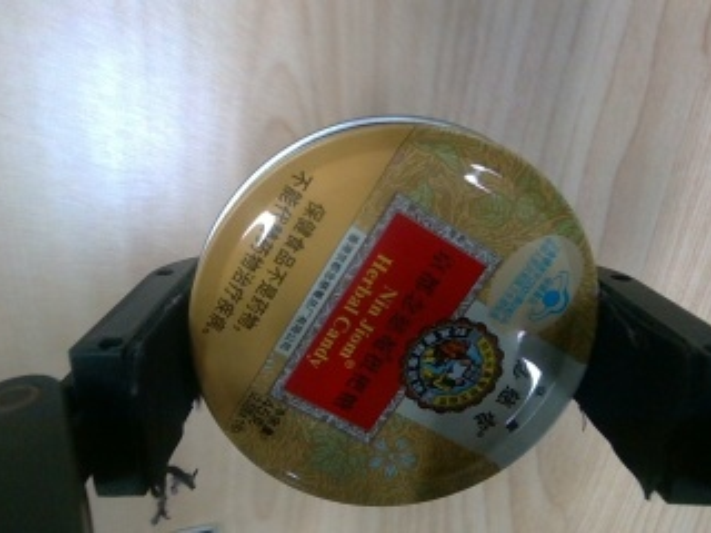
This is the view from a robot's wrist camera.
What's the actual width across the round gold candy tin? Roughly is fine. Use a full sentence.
The round gold candy tin is roughly 0.06m across.

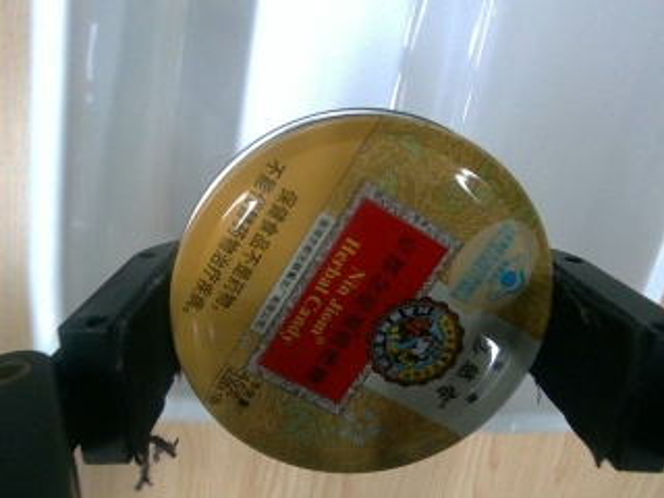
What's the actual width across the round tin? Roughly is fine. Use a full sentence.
The round tin is roughly 0.06m across.

